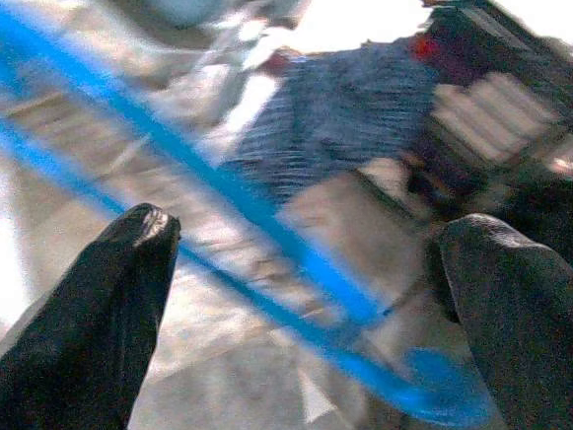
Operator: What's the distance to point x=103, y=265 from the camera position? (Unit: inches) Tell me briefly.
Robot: Point x=103, y=265 is at a depth of 2.7 inches.
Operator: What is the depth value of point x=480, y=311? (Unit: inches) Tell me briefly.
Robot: The depth of point x=480, y=311 is 3.3 inches.
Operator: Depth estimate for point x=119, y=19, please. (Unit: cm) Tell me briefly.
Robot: In camera coordinates, point x=119, y=19 has a depth of 88.8 centimeters.
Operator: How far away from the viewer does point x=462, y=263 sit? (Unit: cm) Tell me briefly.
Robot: The distance from the camera to point x=462, y=263 is 9.2 centimeters.
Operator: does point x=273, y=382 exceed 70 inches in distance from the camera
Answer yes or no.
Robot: no
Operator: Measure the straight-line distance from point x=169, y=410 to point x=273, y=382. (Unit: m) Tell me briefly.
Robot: A straight line from point x=169, y=410 to point x=273, y=382 would be 0.251 meters long.
